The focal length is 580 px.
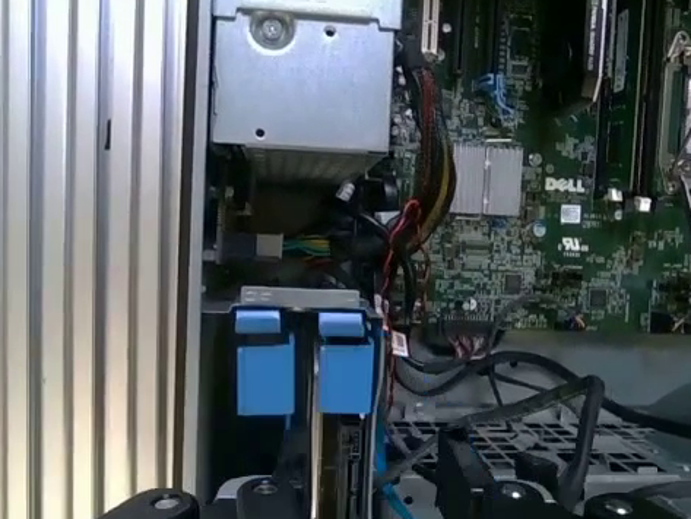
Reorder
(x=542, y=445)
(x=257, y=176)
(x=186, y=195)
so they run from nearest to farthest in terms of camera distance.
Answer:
1. (x=186, y=195)
2. (x=257, y=176)
3. (x=542, y=445)

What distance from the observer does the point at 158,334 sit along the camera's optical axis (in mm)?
369

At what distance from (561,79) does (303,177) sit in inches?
6.08

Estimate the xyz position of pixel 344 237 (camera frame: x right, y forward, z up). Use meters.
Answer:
(-0.001, 0.307, 0.011)

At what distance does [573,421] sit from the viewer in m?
0.386

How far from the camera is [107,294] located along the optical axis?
365 millimetres

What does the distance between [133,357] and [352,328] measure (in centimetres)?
20.9

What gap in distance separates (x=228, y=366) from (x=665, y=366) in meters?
0.323

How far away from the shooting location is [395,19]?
214mm

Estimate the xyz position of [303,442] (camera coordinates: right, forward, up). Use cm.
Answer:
(-1.8, 23.6, -7.5)

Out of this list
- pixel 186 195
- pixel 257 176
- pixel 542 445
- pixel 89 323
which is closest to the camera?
pixel 186 195

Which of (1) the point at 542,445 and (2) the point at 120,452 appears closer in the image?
(1) the point at 542,445

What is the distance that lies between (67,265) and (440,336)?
241mm

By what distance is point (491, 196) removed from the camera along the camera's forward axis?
1.191 ft

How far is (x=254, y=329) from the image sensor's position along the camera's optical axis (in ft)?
0.697

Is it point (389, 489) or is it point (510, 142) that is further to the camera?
point (510, 142)

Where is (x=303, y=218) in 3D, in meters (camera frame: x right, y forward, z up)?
(-0.026, 0.354, 0.025)

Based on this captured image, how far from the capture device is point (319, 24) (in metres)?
0.211

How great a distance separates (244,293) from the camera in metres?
0.214

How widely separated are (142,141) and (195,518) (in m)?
0.309

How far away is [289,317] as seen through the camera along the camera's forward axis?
0.221 metres

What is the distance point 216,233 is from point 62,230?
187 mm

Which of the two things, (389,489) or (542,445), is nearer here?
(389,489)
